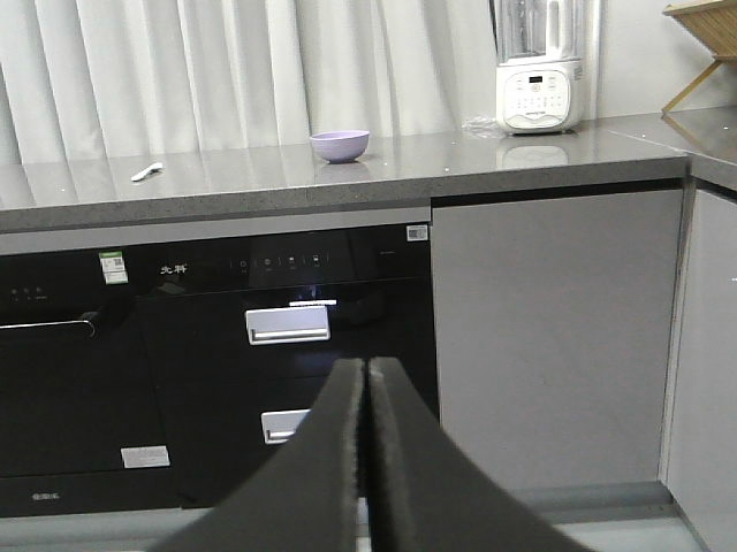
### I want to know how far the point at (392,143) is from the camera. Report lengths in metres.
Estimated at 1.504 metres.

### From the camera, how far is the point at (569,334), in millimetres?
Estimated at 1141 millimetres.

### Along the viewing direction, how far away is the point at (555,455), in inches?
Approximately 49.0 inches.

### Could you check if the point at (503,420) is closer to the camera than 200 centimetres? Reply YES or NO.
YES.

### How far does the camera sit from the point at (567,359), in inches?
Around 45.7 inches.

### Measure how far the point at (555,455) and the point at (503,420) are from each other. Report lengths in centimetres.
Approximately 14.9 centimetres.

